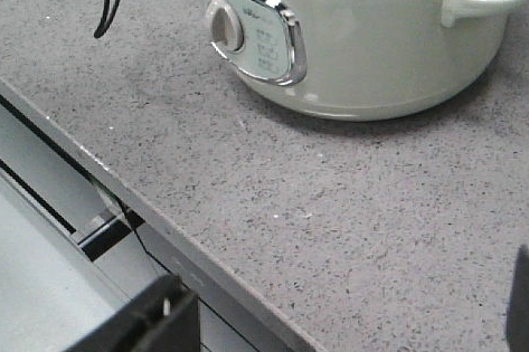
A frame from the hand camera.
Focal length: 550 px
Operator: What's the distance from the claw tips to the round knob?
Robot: Around 301 mm
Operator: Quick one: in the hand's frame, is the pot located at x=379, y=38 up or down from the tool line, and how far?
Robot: Up: 19 mm
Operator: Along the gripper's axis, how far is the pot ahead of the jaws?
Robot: Around 260 mm
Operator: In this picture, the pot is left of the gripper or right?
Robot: Right
